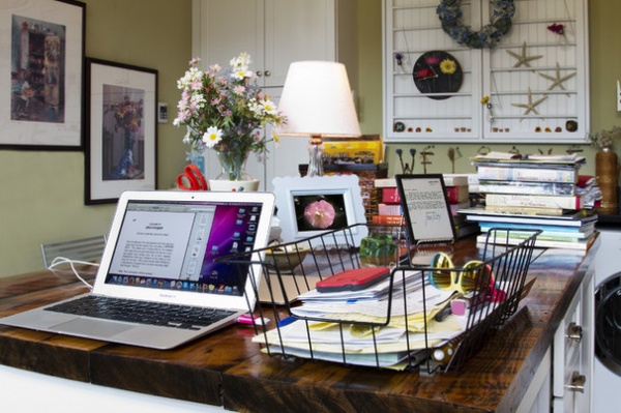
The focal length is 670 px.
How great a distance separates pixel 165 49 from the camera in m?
4.61

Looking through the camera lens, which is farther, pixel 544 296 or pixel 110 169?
pixel 110 169

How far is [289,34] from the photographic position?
4.62m

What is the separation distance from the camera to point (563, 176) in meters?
2.00

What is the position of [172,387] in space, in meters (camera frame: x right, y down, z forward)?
(-0.18, 0.24, 0.87)

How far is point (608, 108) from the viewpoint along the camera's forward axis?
437cm

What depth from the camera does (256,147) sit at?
1.83 metres

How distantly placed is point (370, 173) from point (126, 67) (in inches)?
97.9

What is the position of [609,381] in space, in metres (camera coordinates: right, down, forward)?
(1.28, 0.75, 2.88)

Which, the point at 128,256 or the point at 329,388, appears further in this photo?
the point at 128,256

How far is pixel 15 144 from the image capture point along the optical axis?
11.5 ft

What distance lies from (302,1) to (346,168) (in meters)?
2.58

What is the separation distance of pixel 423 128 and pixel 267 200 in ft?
12.1

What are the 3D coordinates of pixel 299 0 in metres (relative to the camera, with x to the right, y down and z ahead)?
(-0.07, -1.40, 4.58)

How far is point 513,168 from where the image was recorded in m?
2.06

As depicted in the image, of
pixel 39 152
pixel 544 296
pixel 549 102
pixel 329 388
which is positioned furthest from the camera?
pixel 549 102

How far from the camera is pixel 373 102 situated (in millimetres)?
5043

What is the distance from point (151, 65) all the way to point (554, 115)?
2.67 m

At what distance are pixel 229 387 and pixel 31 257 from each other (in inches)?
124

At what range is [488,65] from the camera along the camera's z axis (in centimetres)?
454

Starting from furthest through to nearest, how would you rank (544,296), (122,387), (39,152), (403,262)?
(39,152) > (403,262) > (544,296) > (122,387)

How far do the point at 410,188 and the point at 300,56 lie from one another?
9.09 feet

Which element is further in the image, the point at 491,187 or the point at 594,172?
the point at 594,172
